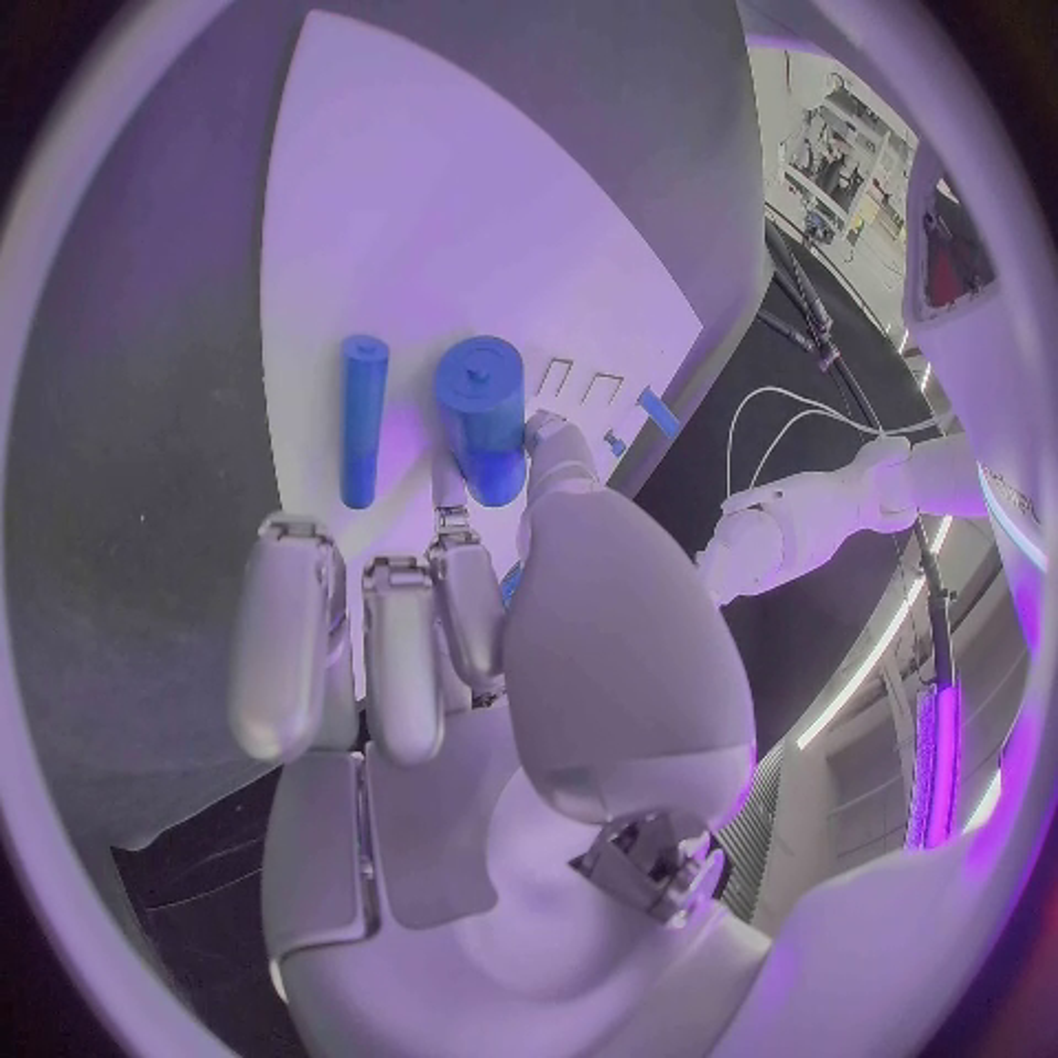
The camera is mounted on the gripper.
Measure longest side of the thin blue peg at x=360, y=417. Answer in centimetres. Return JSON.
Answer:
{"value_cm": 4.9}
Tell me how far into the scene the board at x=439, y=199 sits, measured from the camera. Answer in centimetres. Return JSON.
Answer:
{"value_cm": 6.5}
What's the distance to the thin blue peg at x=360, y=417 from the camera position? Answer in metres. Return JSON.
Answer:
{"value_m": 0.080}
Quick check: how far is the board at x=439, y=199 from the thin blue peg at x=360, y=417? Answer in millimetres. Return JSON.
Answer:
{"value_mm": 58}
